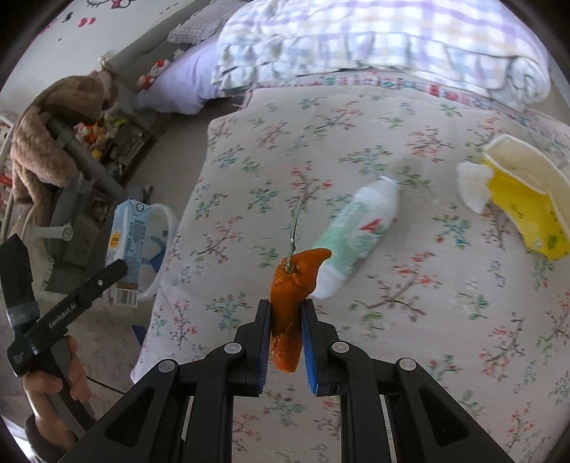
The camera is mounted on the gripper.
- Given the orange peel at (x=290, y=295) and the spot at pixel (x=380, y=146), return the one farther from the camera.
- The spot at pixel (x=380, y=146) lies farther out.
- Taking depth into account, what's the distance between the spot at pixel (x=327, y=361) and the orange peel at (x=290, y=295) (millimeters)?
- I'd say 46 mm.
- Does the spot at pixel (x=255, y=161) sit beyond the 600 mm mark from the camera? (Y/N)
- N
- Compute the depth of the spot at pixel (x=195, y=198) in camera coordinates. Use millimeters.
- The camera is 296 mm from the spot at pixel (x=195, y=198).
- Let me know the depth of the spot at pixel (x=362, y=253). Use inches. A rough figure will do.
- It's 6 in away.
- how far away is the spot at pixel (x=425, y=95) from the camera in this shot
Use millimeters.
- Maybe 192 mm.
